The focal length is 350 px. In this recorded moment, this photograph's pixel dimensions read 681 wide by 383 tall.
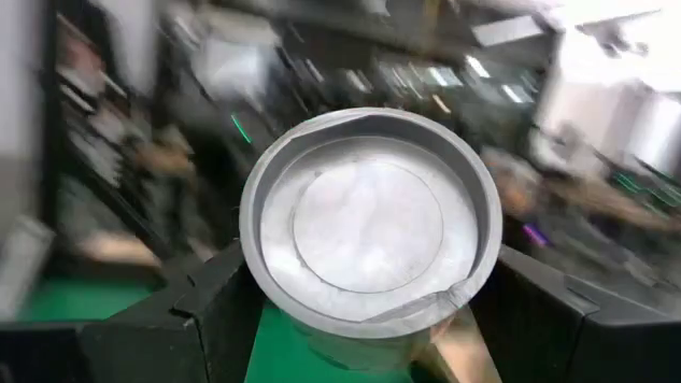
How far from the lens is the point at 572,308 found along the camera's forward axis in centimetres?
6.1

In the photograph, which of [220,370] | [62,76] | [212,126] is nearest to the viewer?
[220,370]

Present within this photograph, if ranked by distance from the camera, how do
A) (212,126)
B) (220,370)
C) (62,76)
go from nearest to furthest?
(220,370) < (212,126) < (62,76)

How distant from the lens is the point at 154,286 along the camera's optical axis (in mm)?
617

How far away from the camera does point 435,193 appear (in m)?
0.094

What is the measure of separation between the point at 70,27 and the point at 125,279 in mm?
411

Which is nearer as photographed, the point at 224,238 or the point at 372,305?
the point at 372,305

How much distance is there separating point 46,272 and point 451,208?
72.5cm

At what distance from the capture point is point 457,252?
0.281 ft

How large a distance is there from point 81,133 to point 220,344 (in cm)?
62.6

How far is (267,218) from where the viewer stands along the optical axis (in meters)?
0.093

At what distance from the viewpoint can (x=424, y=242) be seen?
0.283ft

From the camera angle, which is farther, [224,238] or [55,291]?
[55,291]

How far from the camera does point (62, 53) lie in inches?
19.96

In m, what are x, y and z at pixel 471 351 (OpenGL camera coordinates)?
(0.145, -0.177, -0.384)

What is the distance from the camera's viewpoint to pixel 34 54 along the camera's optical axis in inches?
19.38

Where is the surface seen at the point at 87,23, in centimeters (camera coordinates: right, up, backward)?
(-38.6, 25.7, -52.9)

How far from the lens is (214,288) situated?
0.225 ft

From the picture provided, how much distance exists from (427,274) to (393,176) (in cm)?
2.8

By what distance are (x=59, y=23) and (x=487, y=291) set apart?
0.658 meters

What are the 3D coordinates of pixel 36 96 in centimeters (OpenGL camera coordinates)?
(-44.3, 13.8, -50.4)

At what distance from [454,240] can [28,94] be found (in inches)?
25.74

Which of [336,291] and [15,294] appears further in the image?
[15,294]
